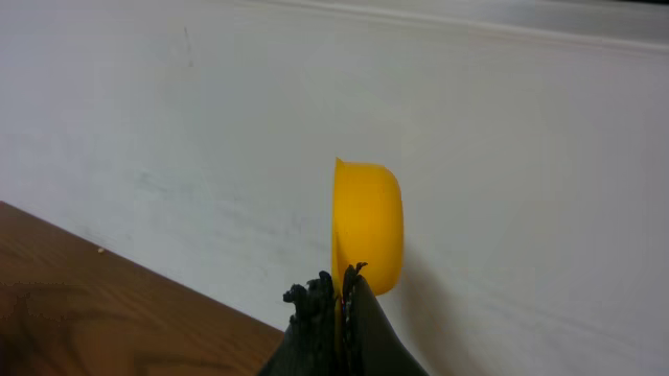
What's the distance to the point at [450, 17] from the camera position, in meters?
About 0.224 meters.
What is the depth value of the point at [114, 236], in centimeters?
About 47.4 centimeters.
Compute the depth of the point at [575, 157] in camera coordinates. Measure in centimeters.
About 22.7 centimeters.
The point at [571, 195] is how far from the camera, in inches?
About 9.3 inches.
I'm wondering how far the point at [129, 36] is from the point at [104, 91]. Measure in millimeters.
About 81 millimeters.
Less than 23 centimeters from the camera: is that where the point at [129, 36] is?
Nope.
